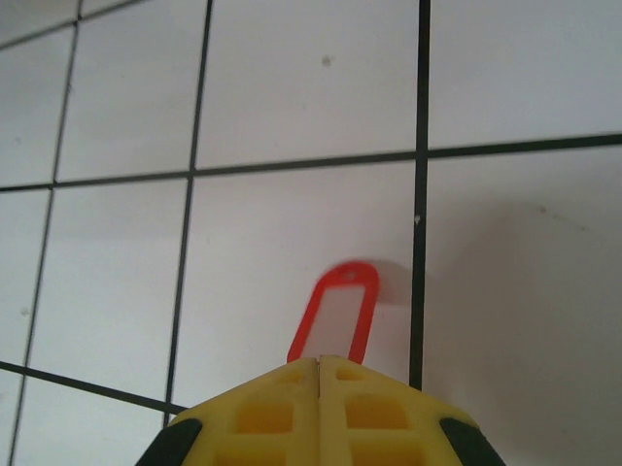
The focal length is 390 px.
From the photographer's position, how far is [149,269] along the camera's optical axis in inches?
6.81

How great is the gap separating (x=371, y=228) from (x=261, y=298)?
5.0 centimetres

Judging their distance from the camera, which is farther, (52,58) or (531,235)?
(52,58)

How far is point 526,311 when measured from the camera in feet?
0.36

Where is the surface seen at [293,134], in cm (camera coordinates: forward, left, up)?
(15.1, 0.7, 4.0)

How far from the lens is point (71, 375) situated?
184 millimetres

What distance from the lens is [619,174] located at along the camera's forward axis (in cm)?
10.5

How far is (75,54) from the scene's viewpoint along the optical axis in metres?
0.22

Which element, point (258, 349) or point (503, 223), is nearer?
point (503, 223)

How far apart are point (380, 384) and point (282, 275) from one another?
75mm

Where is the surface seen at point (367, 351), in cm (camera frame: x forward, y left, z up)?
(12.7, -1.9, -3.8)

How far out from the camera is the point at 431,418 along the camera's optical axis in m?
0.06

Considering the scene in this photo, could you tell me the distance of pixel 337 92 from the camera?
0.15 meters

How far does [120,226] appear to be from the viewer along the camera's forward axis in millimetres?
185

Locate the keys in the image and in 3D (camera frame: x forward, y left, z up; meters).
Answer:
(335, 310), at (0.134, -0.009, -0.025)

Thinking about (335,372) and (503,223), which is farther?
(503,223)

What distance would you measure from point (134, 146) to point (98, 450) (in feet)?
0.47

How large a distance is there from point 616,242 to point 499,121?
48 millimetres
